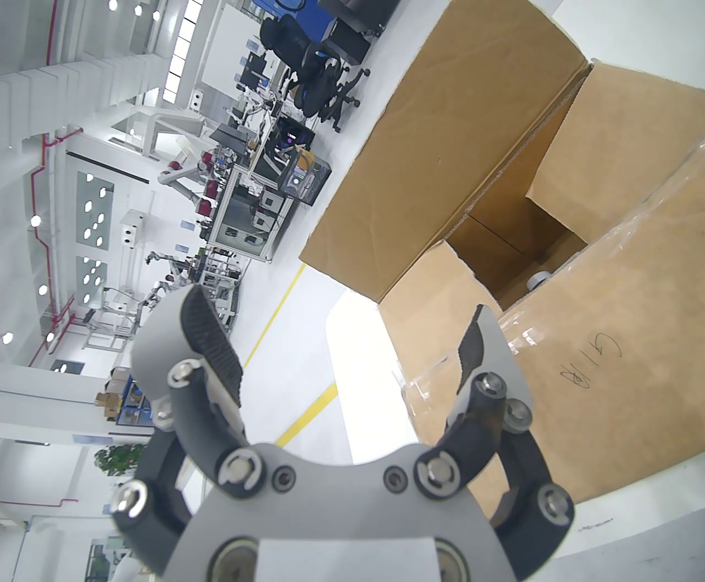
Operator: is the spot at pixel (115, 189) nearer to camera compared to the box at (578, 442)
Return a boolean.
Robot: false
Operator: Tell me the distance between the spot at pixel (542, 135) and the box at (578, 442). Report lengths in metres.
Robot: 0.25
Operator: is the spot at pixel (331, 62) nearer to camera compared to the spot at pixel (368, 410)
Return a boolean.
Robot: false
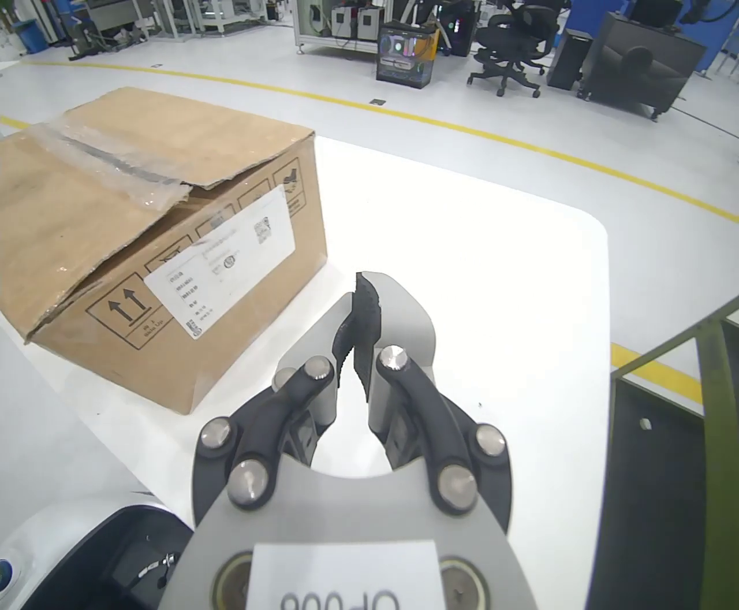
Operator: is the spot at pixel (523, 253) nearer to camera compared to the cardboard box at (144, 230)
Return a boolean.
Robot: false
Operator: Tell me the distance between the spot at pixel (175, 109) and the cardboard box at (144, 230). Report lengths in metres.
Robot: 0.20
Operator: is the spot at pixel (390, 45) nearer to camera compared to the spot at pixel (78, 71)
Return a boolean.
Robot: true
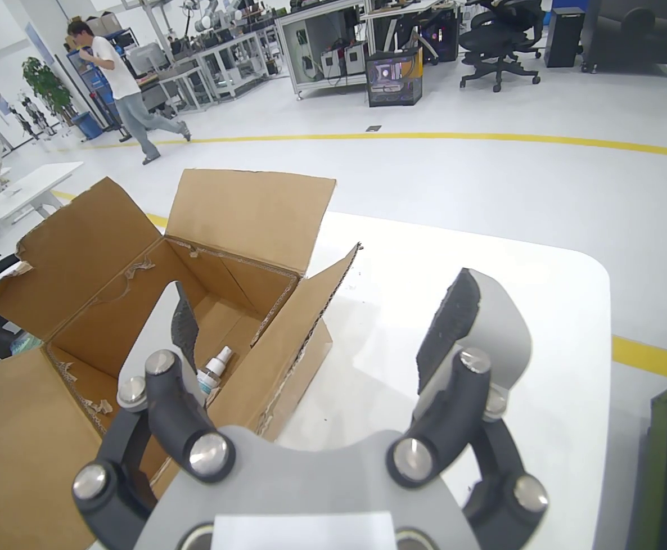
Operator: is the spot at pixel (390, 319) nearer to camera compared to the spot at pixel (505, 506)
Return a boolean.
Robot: false
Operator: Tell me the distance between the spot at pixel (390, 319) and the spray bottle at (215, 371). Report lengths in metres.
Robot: 0.28
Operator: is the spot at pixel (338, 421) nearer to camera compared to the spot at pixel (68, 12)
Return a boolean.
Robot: true
